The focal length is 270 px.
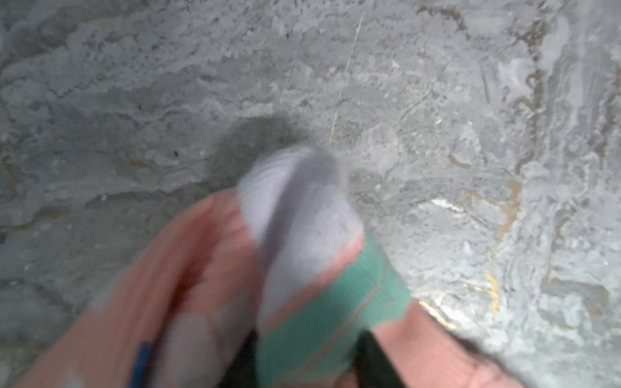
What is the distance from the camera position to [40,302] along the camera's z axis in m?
0.098

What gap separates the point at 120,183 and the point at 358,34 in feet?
0.310

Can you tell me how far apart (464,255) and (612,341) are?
6.4cm

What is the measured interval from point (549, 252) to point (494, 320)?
3.0cm

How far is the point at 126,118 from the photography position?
0.093 metres

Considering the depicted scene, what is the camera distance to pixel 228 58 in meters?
0.092

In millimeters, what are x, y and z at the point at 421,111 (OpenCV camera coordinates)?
(39, -27, 94)

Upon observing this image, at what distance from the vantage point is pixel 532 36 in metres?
0.093

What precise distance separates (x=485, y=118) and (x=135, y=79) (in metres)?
0.121

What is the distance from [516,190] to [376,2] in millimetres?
78

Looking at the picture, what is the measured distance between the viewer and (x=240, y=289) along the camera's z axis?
88 mm

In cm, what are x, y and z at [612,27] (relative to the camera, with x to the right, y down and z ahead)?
(10.4, -5.4, 9.3)

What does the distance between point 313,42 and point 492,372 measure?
0.122 m

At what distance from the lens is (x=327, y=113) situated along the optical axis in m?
0.094

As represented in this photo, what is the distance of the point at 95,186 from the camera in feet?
0.312

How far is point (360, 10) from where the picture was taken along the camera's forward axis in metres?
0.092

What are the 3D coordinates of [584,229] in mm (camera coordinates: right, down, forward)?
(99, 12, 98)

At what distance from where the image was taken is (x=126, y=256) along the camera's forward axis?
9.7cm
